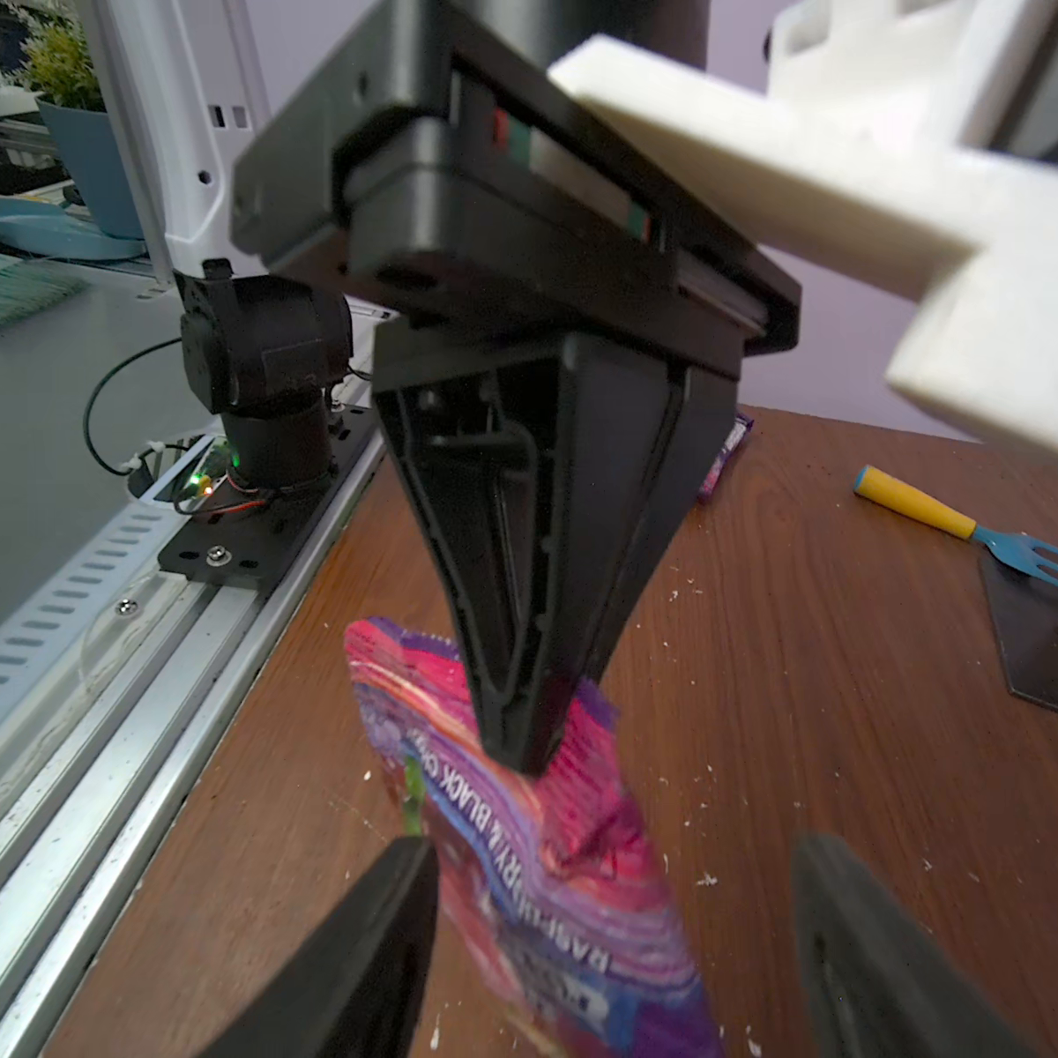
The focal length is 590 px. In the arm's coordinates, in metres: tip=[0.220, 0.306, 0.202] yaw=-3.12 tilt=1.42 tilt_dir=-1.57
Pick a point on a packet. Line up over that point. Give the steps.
Packet: pixel (543, 879)
Where the gripper would land: (566, 962)
Offset right in the image: about -0.006 m
Offset up in the image: about 0.009 m
Image right, in the arm's axes = (cos(yaw), sin(yaw)) = (cos(-3.12), sin(-3.12)) = (-1.000, -0.022)
Image up, in the arm's axes = (-sin(yaw), cos(yaw)) = (0.022, -1.000)
Move = offset right * image right + offset up * image up = -0.006 * (-1.000, -0.022) + 0.009 * (0.022, -1.000) = (0.006, -0.009) m
Target = tip + move = (0.220, 0.306) + (0.006, -0.009) = (0.226, 0.297) m
Length of the move = sqrt(0.006^2 + (-0.009)^2) = 0.011 m
Lined up already (within 0.02 m)? 0.011 < 0.02, so yes
